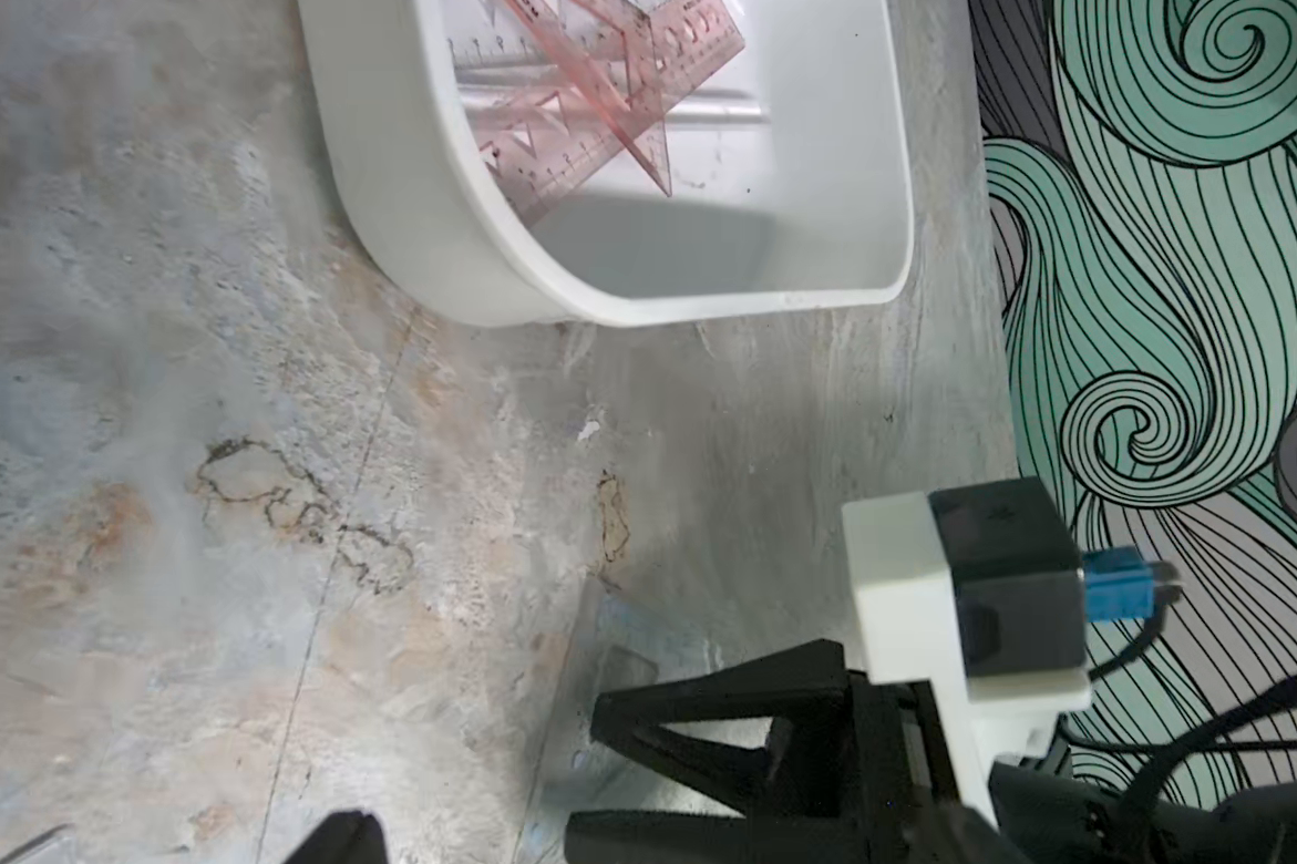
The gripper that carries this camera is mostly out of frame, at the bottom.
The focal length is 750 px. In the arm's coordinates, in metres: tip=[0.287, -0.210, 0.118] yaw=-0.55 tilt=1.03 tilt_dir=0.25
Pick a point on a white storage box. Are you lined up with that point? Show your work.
White storage box: at (362, 125)
Going straight down, the gripper lands at: (276, 734)
Gap right in the picture ≈ -0.009 m, after correcting for the viewing angle (in raw pixels, the point is right of the landing spot)
Gap up in the picture ≈ 0.121 m
Picture right, in the arm's axes = (cos(yaw), sin(yaw)) = (cos(-0.55), sin(-0.55)) = (0.853, -0.523)
Picture up, in the arm's axes = (-sin(yaw), cos(yaw)) = (0.523, 0.853)
Move = gap right * picture right + gap up * picture up = -0.009 * (0.853, -0.523) + 0.121 * (0.523, 0.853) = (0.056, 0.108) m
New position = tip + move = (0.287, -0.210) + (0.056, 0.108) = (0.343, -0.102) m
Distance to move = sqrt(0.056^2 + 0.108^2) = 0.122 m
Lined up (within 0.02 m)? 0.122 >= 0.02, so no
